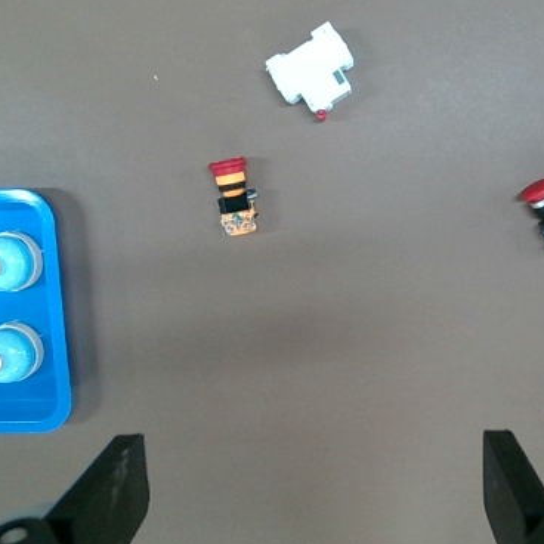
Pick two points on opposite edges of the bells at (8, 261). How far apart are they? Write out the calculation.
True size ~ 6.3 cm
Edge pixels: (8, 231), (8, 291)
Apparent size = 291 - 231 = 60 px
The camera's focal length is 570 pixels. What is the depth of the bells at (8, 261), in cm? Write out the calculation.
Distance = focal length * true size / apparent size = 570 * 6.3 / 60 = 59.9 cm
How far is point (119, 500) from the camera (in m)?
0.131
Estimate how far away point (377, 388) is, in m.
0.624
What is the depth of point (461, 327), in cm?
61.2
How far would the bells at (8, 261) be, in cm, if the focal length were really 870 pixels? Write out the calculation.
Distance = focal length * true size / apparent size = 870 * 6.3 / 60 = 91.3 cm
